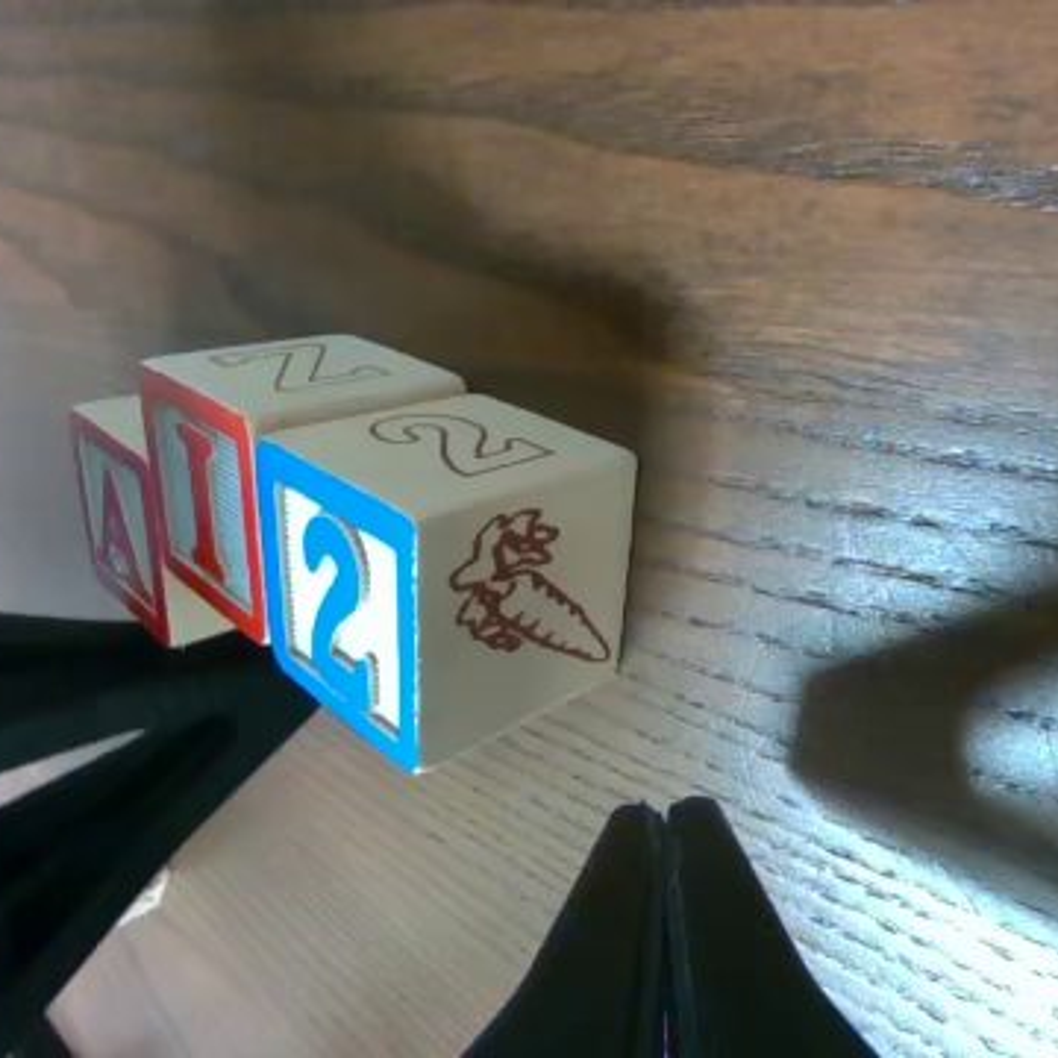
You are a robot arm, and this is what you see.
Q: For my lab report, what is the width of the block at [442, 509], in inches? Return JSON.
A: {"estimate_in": 1.6}
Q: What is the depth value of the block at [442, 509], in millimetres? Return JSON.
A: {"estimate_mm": 88}
